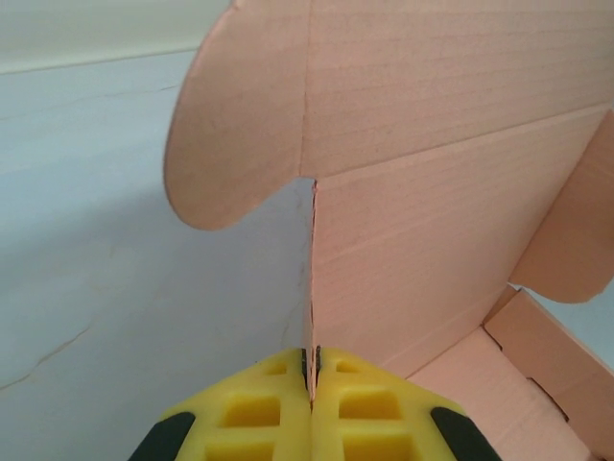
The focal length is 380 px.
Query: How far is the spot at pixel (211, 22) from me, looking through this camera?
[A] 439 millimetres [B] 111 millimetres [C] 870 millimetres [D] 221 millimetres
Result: [A]
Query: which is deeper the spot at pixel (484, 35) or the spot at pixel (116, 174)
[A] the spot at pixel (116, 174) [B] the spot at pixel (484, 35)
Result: [A]
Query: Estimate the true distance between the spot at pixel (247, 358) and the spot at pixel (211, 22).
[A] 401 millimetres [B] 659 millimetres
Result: [A]
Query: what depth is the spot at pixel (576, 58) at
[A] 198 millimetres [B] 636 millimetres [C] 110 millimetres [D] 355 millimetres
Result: [C]
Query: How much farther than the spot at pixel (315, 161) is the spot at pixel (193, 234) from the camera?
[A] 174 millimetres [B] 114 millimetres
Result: [A]
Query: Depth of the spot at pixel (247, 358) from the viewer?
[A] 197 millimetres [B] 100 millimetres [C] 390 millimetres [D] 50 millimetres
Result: [A]
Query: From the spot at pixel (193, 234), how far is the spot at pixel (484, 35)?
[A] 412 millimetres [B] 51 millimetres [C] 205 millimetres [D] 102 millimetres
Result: [C]
